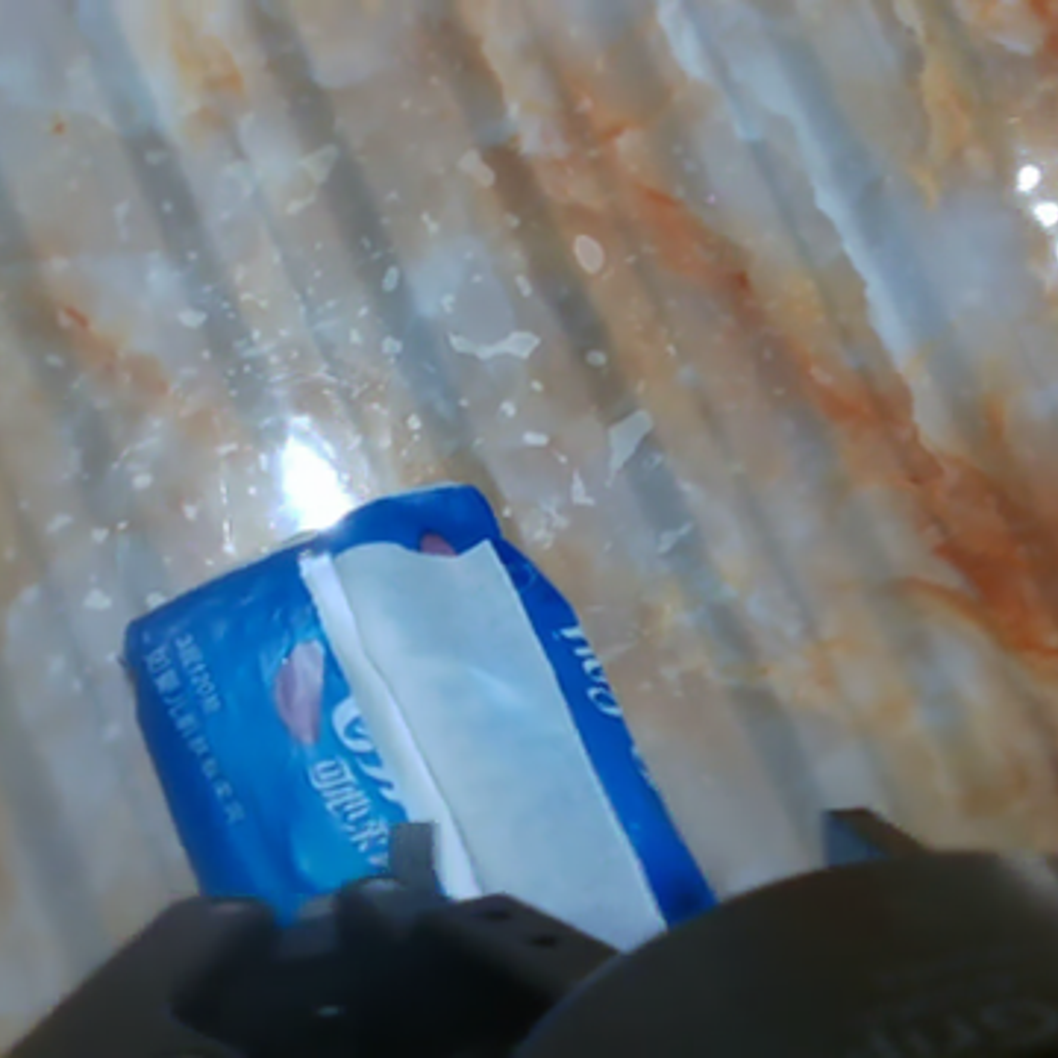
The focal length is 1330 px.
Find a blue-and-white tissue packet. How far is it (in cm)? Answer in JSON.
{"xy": [371, 686], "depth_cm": 28.5}
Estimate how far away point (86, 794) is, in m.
0.33
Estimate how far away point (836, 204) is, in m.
0.38
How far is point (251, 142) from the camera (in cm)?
36.5
